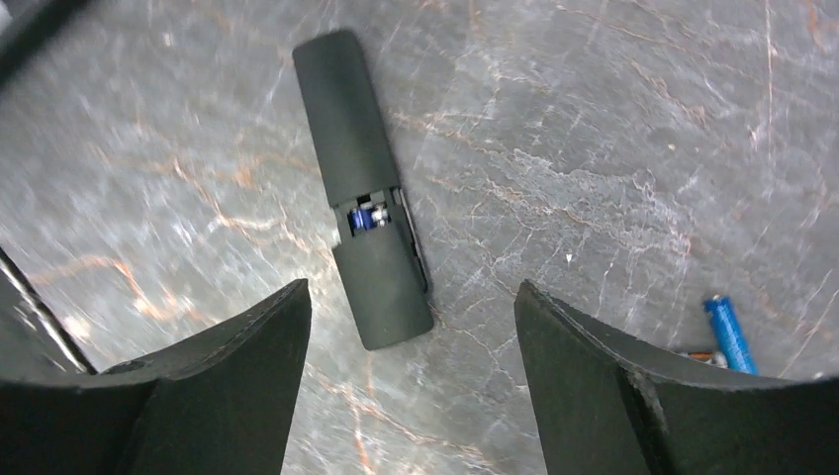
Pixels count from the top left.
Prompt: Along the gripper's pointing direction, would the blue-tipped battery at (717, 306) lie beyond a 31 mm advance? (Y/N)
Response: N

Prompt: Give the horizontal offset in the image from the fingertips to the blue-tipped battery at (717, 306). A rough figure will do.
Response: 14 cm right

